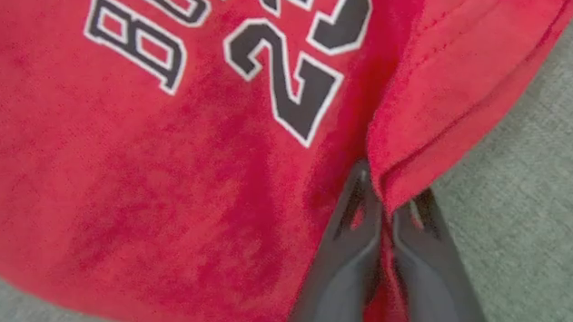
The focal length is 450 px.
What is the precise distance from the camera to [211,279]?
11.7cm

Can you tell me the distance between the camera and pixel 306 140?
0.111 m

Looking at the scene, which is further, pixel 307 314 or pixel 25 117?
pixel 25 117

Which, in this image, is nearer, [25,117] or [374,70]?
[374,70]

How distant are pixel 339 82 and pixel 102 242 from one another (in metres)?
0.070

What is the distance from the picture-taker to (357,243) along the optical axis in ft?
0.261

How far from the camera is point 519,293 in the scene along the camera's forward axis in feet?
0.362

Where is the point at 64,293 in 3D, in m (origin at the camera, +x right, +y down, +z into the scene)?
(-0.053, 0.032, 0.126)

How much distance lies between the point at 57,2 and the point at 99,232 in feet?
0.204

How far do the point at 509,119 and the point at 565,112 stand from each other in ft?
0.054

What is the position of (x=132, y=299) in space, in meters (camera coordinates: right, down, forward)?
(-0.037, 0.033, 0.122)

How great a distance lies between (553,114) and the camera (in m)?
0.112

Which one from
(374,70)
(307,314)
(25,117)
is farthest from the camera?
(25,117)

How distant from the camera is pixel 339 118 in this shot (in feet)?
0.352

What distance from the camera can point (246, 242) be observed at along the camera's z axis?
0.380 feet

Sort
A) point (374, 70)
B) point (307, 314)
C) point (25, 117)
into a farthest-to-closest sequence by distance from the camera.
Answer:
point (25, 117) > point (374, 70) > point (307, 314)

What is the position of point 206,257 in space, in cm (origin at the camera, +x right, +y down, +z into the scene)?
(-1.9, 2.3, 11.8)

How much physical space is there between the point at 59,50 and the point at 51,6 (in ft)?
0.040

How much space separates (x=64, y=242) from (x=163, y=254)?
0.024m

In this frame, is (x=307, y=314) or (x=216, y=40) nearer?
(x=307, y=314)

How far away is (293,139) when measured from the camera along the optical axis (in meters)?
0.113

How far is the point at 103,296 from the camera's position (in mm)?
124

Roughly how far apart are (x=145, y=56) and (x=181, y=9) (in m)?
0.015
